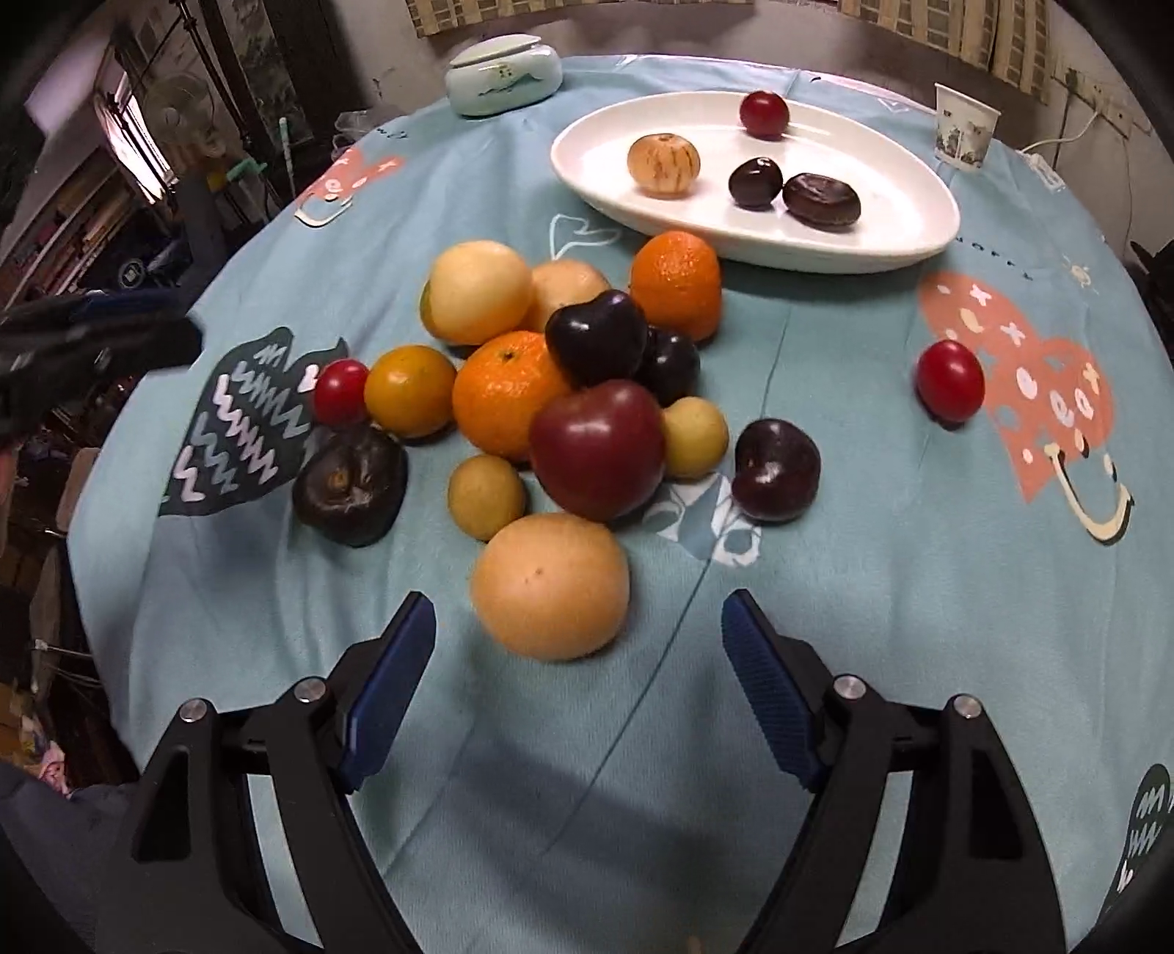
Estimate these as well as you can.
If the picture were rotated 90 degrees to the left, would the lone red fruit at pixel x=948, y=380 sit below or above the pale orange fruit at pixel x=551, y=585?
above
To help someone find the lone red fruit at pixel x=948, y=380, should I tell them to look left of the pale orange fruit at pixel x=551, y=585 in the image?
no
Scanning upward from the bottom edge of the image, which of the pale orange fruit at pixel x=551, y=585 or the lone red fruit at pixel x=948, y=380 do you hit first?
the pale orange fruit
